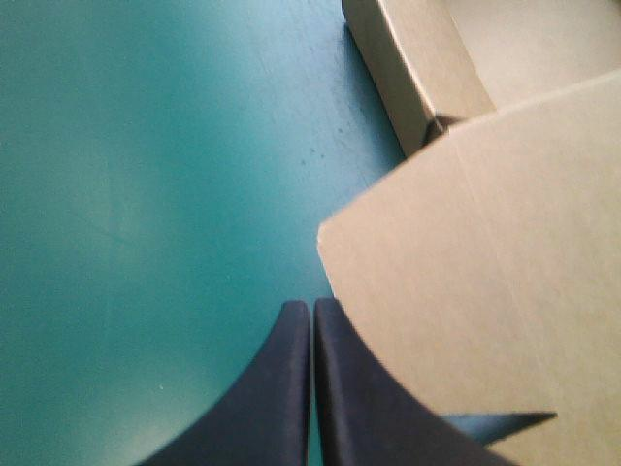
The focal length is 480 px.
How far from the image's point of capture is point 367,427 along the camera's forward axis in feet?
0.22

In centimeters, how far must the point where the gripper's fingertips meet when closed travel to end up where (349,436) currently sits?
5.6

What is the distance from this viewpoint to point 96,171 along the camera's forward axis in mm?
368

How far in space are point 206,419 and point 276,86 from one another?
1.196ft

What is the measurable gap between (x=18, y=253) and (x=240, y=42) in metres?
0.25

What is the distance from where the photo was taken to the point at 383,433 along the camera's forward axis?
0.07 meters

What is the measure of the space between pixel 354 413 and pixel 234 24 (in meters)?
0.42

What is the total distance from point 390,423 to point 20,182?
0.38 meters

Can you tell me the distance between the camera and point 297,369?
8.5 centimetres

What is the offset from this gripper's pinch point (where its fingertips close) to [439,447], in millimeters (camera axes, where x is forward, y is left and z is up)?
(-59, -15, 2)

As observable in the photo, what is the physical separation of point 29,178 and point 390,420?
14.78 inches

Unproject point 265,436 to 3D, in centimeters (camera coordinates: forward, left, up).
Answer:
(6.4, 0.5, -3.0)

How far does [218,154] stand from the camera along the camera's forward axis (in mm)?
382

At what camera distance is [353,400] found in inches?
2.92

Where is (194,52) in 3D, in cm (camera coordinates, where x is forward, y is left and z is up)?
(41.4, 9.6, 13.4)

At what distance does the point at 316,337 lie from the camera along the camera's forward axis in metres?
0.10

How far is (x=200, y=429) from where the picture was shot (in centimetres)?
6.7

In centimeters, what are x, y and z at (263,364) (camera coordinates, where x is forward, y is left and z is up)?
(8.6, 0.8, -2.8)

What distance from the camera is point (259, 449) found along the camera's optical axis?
2.40 inches
